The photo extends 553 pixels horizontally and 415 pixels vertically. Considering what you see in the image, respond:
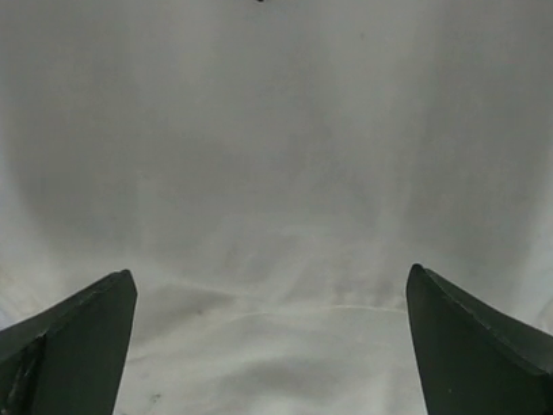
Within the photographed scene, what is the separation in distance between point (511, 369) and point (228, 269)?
107 mm

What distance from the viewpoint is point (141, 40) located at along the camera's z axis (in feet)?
0.428

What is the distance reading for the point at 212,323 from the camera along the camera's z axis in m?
0.187

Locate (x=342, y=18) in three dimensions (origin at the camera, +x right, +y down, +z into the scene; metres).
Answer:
(0.017, -0.049, 0.137)

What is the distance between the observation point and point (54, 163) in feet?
0.471

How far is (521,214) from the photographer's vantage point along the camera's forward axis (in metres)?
0.188

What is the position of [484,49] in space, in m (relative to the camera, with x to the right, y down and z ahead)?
(0.058, -0.044, 0.150)

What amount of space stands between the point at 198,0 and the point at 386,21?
4.9 cm

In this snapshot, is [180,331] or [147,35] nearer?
[147,35]

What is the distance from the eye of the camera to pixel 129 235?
16.0cm

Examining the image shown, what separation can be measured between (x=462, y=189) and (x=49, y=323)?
0.433 ft

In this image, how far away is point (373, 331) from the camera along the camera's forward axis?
0.206 m

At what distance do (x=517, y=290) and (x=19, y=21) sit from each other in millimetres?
193

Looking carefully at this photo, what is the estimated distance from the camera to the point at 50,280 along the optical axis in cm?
16.4

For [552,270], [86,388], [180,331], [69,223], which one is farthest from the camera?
[552,270]

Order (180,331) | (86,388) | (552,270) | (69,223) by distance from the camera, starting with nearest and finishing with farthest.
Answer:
(86,388) < (69,223) < (180,331) < (552,270)

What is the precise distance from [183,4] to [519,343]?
10.4cm

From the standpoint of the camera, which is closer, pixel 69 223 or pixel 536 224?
pixel 69 223

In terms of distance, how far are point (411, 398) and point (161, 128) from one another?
6.14 inches

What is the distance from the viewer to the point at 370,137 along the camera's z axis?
15.8 cm

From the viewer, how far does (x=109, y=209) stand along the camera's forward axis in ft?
0.506

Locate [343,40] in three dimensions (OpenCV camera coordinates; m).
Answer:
(0.018, -0.044, 0.141)
